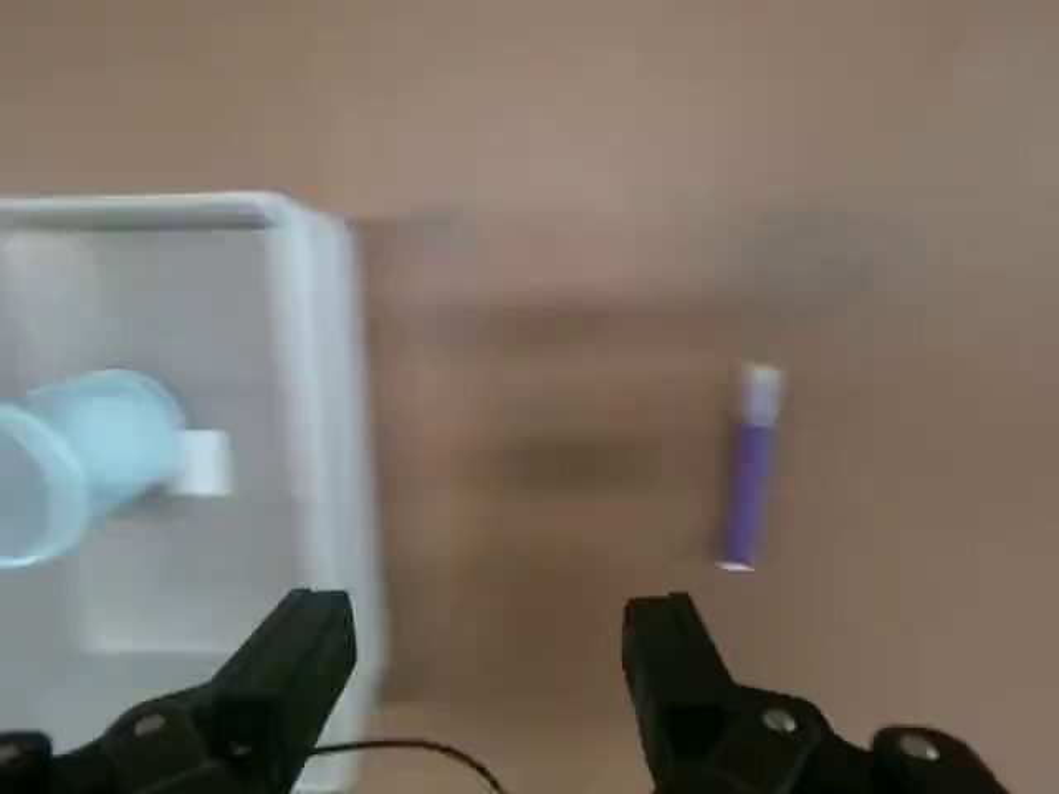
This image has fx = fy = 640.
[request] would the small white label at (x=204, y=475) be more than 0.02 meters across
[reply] yes
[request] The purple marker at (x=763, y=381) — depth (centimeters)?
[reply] The camera is 37.9 centimeters from the purple marker at (x=763, y=381).
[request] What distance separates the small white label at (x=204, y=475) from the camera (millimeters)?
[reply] 417 millimeters from the camera.
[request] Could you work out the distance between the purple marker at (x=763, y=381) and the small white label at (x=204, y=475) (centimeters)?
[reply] It comes to 36.0 centimeters.
